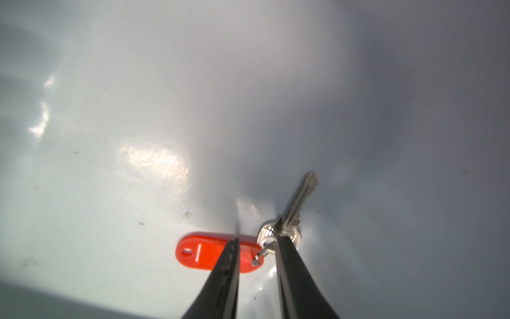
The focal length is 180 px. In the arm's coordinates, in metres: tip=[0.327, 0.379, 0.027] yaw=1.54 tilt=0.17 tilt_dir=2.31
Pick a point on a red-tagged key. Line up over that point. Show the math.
Red-tagged key: pixel (301, 198)
Where the gripper would land: (262, 246)
Offset right in the picture ~ 0.021 m
Offset up in the picture ~ 0.027 m
Picture right, in the arm's axes = (cos(yaw), sin(yaw)) = (cos(1.54), sin(1.54)) = (0.031, 1.000)
Picture up, in the arm's axes = (-sin(yaw), cos(yaw)) = (-1.000, 0.031)
Move = offset right * picture right + offset up * picture up = 0.021 * (0.031, 1.000) + 0.027 * (-1.000, 0.031) = (-0.026, 0.022) m
New position = tip + move = (0.327, 0.379) + (-0.026, 0.022) = (0.301, 0.401) m
Distance to move = sqrt((-0.026)**2 + 0.022**2) = 0.034 m
Lined up before the move (within 0.02 m)? 0.034 >= 0.02, so no
